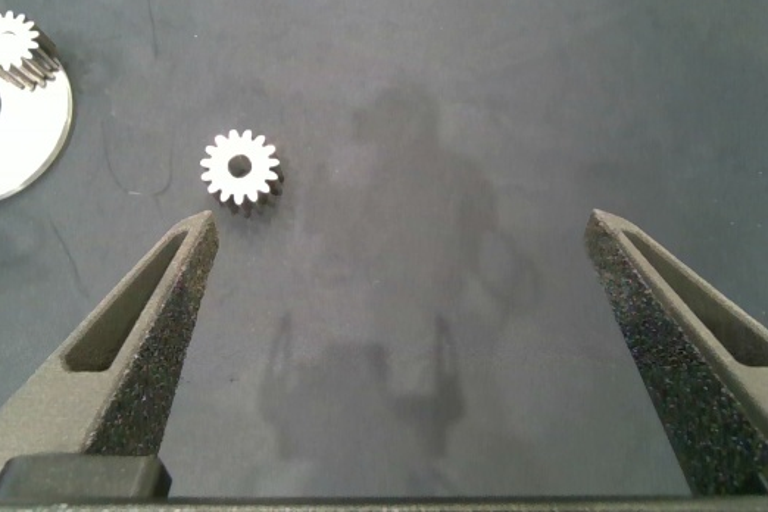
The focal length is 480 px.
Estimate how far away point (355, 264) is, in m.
0.33
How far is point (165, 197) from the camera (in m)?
0.33
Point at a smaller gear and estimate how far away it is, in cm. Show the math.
Location: (243, 168)
Endpoints: (215, 143), (268, 196)
Size in pixels = √((268 − 215)² + (196 − 143)²) = 75 px
Actual size ≈ 5.0 cm
Distance from the camera = focal length × actual size ÷ size in pixels = 480 × 5.0 ÷ 75 = 32.0 cm
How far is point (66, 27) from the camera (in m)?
0.35
